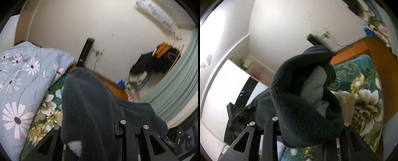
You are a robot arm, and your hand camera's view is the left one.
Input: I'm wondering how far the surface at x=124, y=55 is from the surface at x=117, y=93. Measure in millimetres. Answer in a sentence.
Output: The segment joining the surface at x=117, y=93 and the surface at x=124, y=55 has a length of 746 mm.
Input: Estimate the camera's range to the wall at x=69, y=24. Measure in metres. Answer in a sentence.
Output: Seen from the camera, the wall at x=69, y=24 lies at a depth of 1.036 m.
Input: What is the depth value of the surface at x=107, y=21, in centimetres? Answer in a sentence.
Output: Along the camera's viewing axis, the surface at x=107, y=21 is 97.1 cm out.
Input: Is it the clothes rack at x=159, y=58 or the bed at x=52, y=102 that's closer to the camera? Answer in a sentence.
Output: Looking at the clothes rack at x=159, y=58 and the bed at x=52, y=102, what sits nearer the lens is the bed.
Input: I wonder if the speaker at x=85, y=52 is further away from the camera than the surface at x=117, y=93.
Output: No.
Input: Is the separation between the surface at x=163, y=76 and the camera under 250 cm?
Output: Yes.
